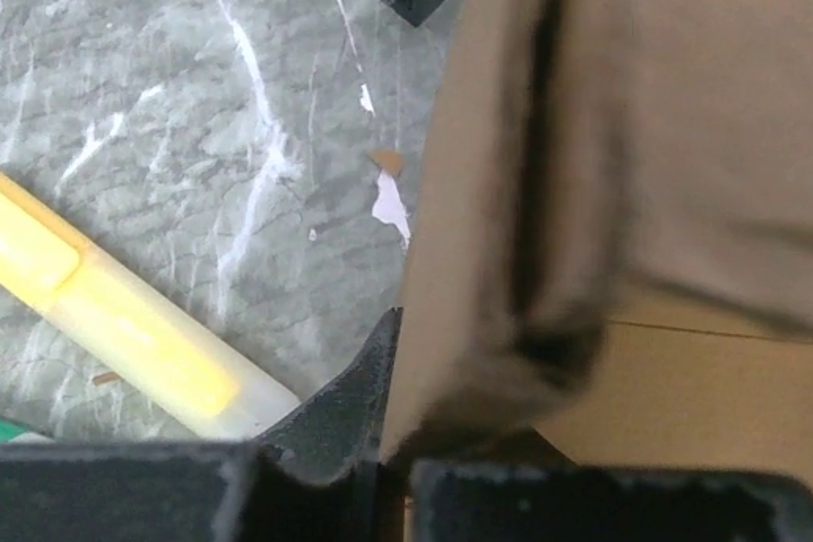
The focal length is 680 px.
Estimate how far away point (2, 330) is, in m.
0.19
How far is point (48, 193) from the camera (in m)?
0.20
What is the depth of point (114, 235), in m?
0.20
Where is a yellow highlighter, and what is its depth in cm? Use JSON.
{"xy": [156, 347], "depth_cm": 18.1}
